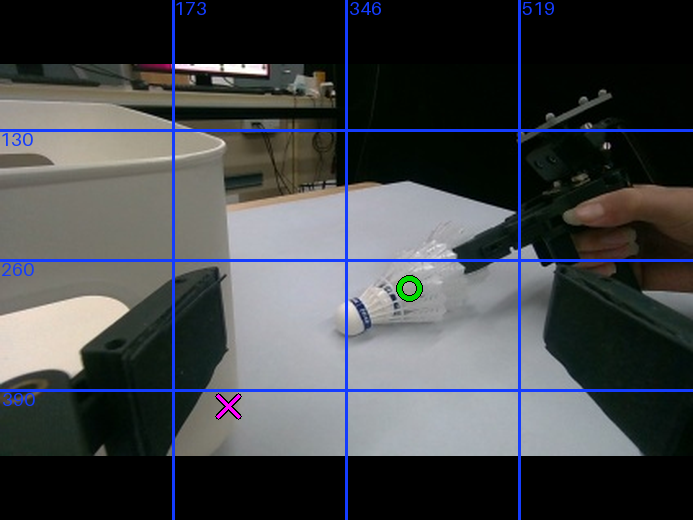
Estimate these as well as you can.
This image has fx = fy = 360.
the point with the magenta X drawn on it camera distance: 0.172 meters
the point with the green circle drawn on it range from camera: 0.269 meters
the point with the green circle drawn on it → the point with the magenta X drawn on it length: 0.152 meters
